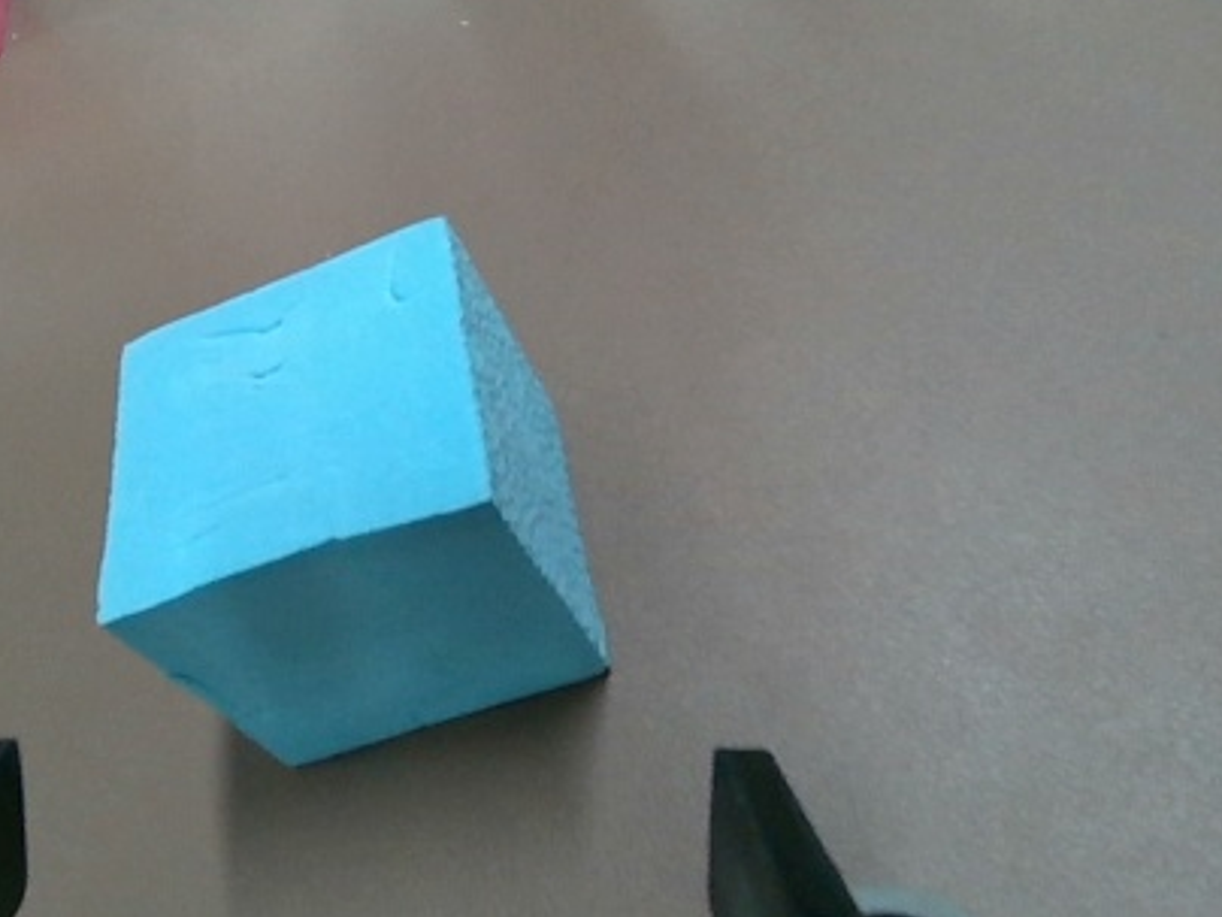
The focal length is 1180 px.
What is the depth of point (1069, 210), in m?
0.23
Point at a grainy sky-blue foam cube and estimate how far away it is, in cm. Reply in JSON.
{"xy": [343, 540], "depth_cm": 16.5}
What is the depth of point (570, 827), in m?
0.19
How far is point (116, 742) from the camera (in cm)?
23.2
